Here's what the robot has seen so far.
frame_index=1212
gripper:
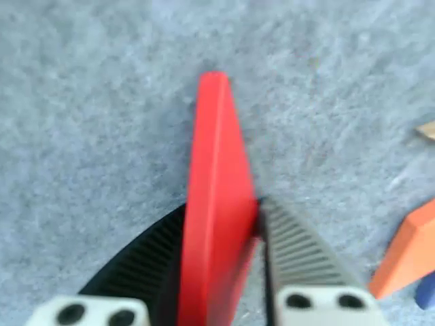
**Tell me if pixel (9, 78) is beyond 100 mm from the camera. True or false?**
False

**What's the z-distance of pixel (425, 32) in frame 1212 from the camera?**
~81 mm

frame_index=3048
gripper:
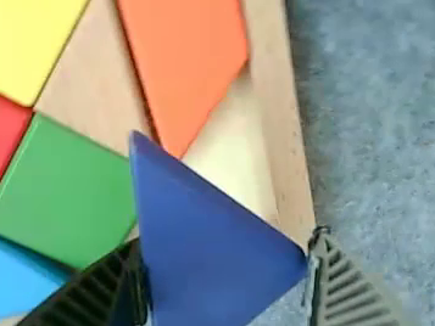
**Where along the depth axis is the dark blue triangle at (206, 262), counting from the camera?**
~116 mm

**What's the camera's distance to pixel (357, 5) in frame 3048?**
~134 mm

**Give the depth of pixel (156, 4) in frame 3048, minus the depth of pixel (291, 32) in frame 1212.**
44 mm

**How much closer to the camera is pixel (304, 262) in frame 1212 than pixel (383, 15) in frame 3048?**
48 mm

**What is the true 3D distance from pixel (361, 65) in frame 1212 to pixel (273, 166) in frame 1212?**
~37 mm

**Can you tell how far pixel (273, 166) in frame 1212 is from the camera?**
~97 mm

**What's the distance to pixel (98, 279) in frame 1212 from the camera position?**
~84 mm

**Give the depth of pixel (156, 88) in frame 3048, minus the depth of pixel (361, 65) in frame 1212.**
44 mm

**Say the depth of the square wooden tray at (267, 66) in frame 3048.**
~130 mm

